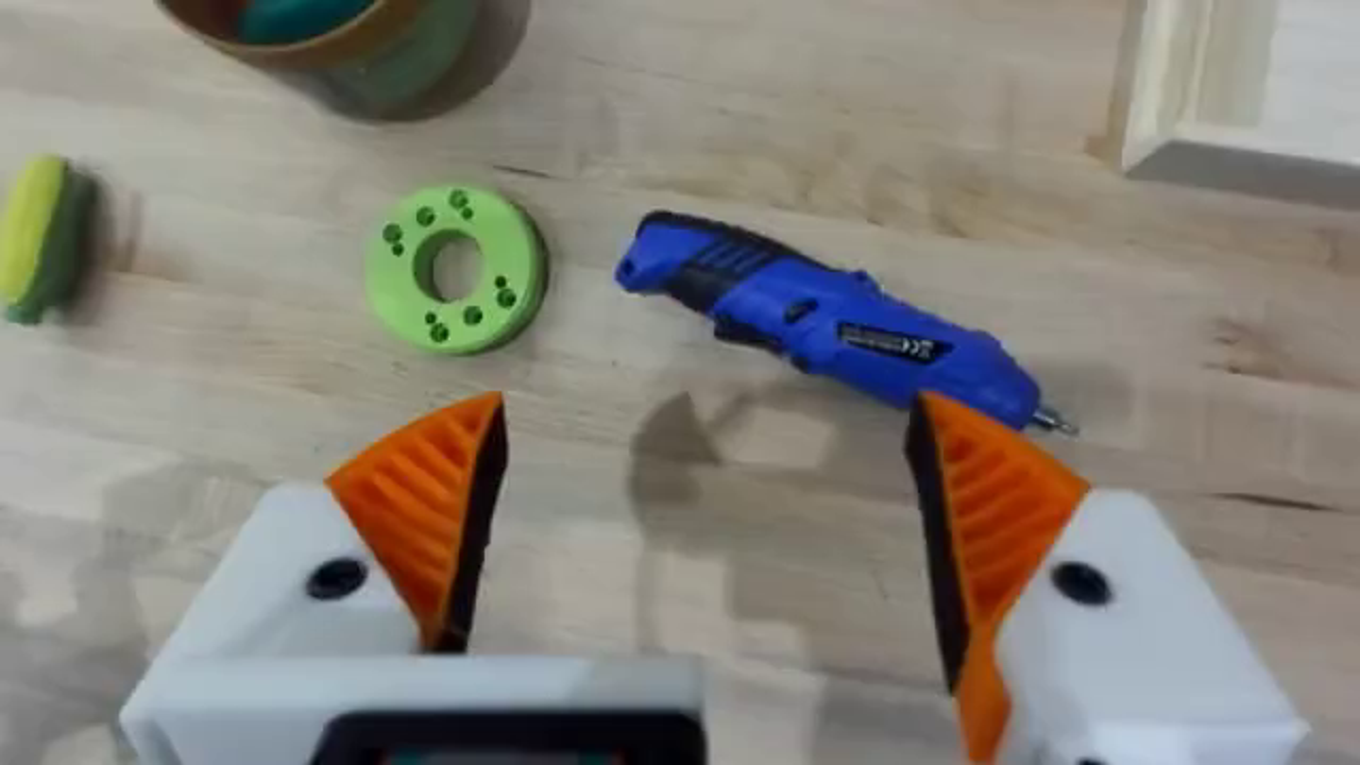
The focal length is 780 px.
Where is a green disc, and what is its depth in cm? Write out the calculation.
Pixel: (464, 326)
Endpoints: (366, 269), (545, 269)
Size in the image = 545 − 366 = 179 px
Actual size ≈ 9.1 cm
Depth = focal length × actual size ÷ size in the image = 780 × 9.1 ÷ 179 = 39.7 cm
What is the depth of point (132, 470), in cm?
42.1
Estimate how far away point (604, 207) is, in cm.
40.8
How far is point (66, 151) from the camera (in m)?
0.438
